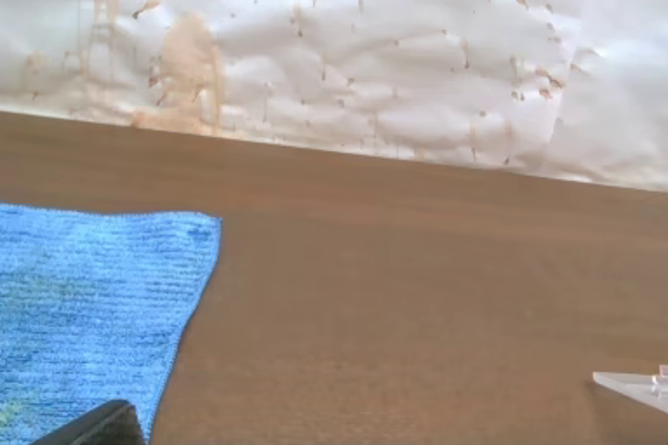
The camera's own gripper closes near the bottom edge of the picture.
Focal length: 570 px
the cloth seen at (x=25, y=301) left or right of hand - Left.
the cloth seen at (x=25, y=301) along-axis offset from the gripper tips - 7.7 inches.
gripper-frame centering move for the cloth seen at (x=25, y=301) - 9.4 inches left; 4.6 inches down.
